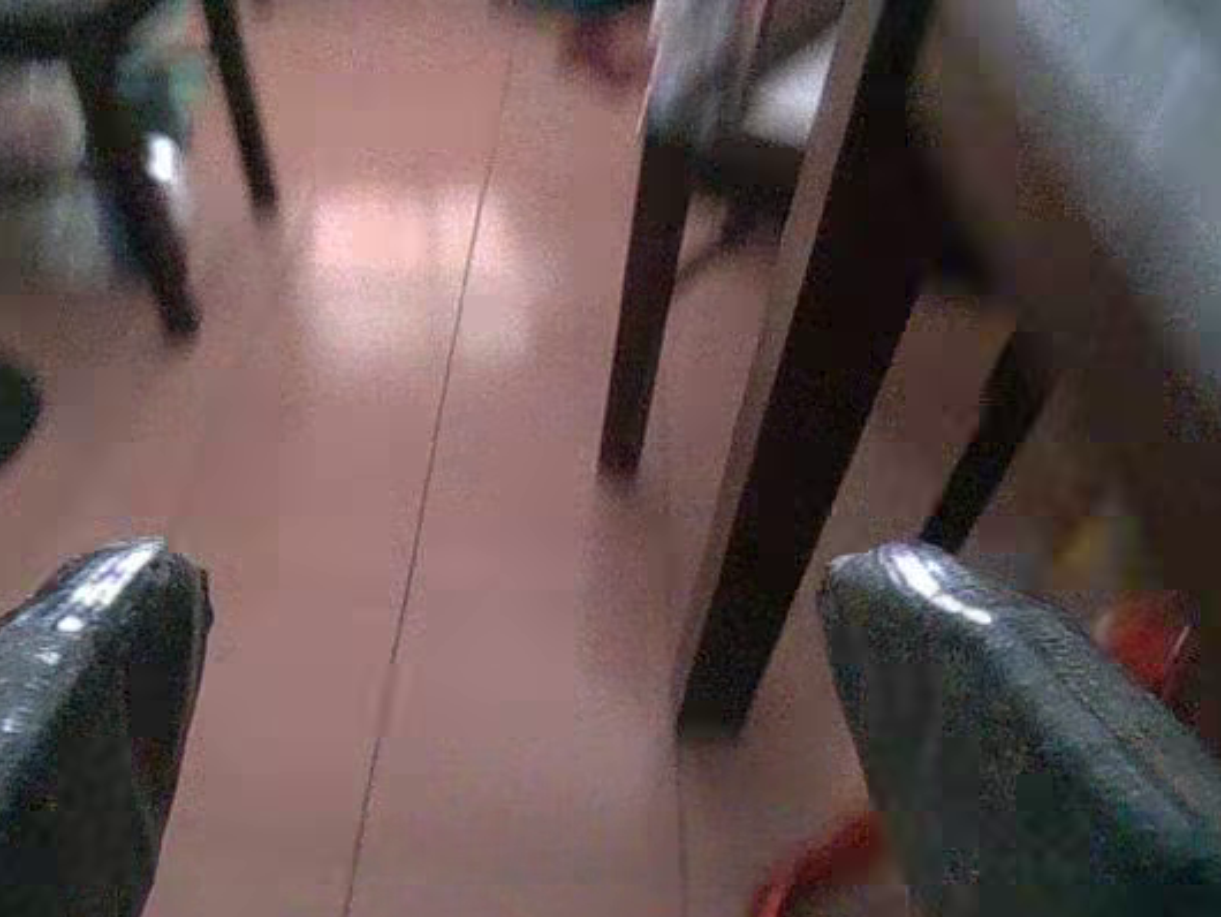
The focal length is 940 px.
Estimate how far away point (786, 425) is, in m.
0.585
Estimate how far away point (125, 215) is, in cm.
112.6
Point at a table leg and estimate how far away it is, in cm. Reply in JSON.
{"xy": [160, 252], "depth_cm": 117.5}
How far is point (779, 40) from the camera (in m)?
0.897
